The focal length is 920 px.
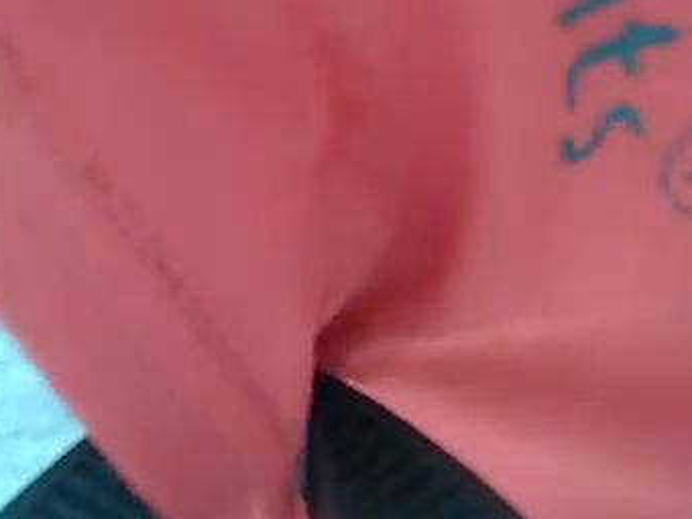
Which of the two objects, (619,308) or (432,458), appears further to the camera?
(619,308)

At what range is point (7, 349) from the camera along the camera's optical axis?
133 mm

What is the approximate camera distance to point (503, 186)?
0.391 ft

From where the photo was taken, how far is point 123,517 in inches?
3.86

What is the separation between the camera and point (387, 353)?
13.1 cm

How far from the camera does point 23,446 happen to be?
0.14 metres

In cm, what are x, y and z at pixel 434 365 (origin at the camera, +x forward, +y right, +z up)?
(13.3, 1.3, -1.5)

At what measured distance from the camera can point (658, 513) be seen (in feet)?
0.49

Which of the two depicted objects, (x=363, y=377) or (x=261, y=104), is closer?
(x=261, y=104)

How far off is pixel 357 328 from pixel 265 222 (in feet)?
0.07

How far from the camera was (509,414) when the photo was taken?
0.14 metres

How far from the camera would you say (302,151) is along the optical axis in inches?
4.50

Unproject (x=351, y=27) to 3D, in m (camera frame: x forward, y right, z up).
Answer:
(0.107, 0.001, 0.027)

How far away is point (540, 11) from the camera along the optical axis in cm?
10.8

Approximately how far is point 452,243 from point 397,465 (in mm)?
32

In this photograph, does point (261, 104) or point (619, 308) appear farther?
point (619, 308)

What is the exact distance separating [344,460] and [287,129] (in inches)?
1.59

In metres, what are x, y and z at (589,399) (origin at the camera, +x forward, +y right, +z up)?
(0.137, 0.036, -0.020)

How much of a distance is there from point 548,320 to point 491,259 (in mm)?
14
